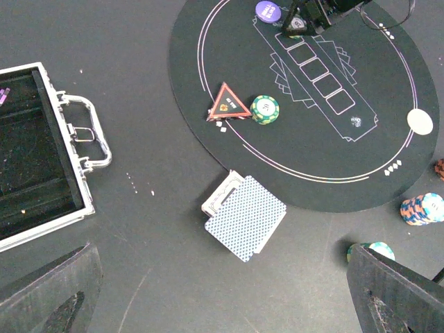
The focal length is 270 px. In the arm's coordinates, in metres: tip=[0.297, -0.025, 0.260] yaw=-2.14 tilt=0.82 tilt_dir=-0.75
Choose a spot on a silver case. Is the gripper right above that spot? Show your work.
Silver case: pixel (28, 159)
Spot straight below the gripper: (187, 267)
Error right in the image ≈ -0.197 m
Error up in the image ≈ 0.119 m
Image right, in the arm's axes = (cos(yaw), sin(yaw)) = (cos(-2.14), sin(-2.14)) = (-0.539, -0.842)
Image up, in the arm's axes = (-sin(yaw), cos(yaw)) = (0.842, -0.539)
Move = error right × image right + error up × image up = -0.197 × (-0.539, -0.842) + 0.119 × (0.842, -0.539) = (0.206, 0.102) m
Target = tip + move = (0.297, -0.025) + (0.206, 0.102) = (0.503, 0.077) m
Distance to move = √(0.206² + 0.102²) = 0.230 m
Lined up (within 0.02 m)? 0.230 ≥ 0.02, so no
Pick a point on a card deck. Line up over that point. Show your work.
Card deck: pixel (246, 216)
Spot straight below the gripper: (187, 267)
Error right in the image ≈ 0.066 m
Error up in the image ≈ 0.056 m
Image right, in the arm's axes = (cos(yaw), sin(yaw)) = (cos(-2.14), sin(-2.14)) = (-0.539, -0.842)
Image up, in the arm's axes = (-sin(yaw), cos(yaw)) = (0.842, -0.539)
Move = error right × image right + error up × image up = 0.066 × (-0.539, -0.842) + 0.056 × (0.842, -0.539) = (0.012, -0.086) m
Target = tip + move = (0.297, -0.025) + (0.012, -0.086) = (0.309, -0.111) m
Distance to move = √(0.012² + (-0.086)²) = 0.087 m
Lined up already (within 0.02 m)? 0.087 ≥ 0.02, so no
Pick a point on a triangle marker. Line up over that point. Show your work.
Triangle marker: pixel (229, 104)
Spot straight below the gripper: (187, 267)
Error right in the image ≈ 0.049 m
Error up in the image ≈ 0.222 m
Image right, in the arm's axes = (cos(yaw), sin(yaw)) = (cos(-2.14), sin(-2.14)) = (-0.539, -0.842)
Image up, in the arm's axes = (-sin(yaw), cos(yaw)) = (0.842, -0.539)
Move = error right × image right + error up × image up = 0.049 × (-0.539, -0.842) + 0.222 × (0.842, -0.539) = (0.161, -0.161) m
Target = tip + move = (0.297, -0.025) + (0.161, -0.161) = (0.458, -0.186) m
Distance to move = √(0.161² + (-0.161)²) = 0.228 m
Lined up already (within 0.02 m)? 0.228 ≥ 0.02, so no
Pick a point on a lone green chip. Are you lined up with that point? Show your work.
Lone green chip: pixel (265, 109)
Spot straight below the gripper: (187, 267)
Error right in the image ≈ 0.101 m
Error up in the image ≈ 0.217 m
Image right, in the arm's axes = (cos(yaw), sin(yaw)) = (cos(-2.14), sin(-2.14)) = (-0.539, -0.842)
Image up, in the arm's axes = (-sin(yaw), cos(yaw)) = (0.842, -0.539)
Move = error right × image right + error up × image up = 0.101 × (-0.539, -0.842) + 0.217 × (0.842, -0.539) = (0.128, -0.202) m
Target = tip + move = (0.297, -0.025) + (0.128, -0.202) = (0.425, -0.227) m
Distance to move = √(0.128² + (-0.202)²) = 0.239 m
Lined up (within 0.02 m)? 0.239 ≥ 0.02, so no
